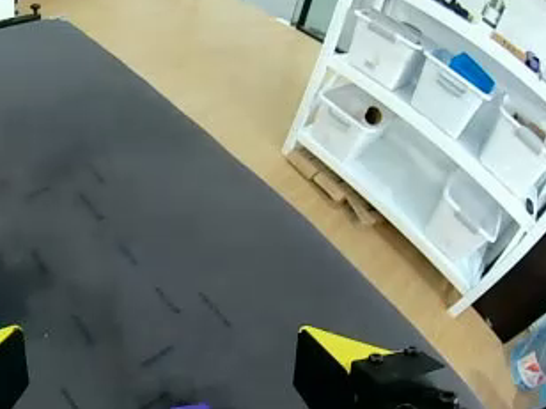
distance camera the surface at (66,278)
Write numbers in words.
thirty-one centimetres

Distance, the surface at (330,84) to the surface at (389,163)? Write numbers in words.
forty-seven centimetres

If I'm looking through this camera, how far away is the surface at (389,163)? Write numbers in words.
one hundred seventy-five centimetres

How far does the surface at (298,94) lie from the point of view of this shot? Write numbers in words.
two hundred thirty centimetres

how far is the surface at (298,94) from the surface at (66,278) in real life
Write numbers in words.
two hundred sixteen centimetres

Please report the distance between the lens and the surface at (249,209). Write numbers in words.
forty-six centimetres

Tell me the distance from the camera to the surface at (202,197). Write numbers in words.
forty-five centimetres

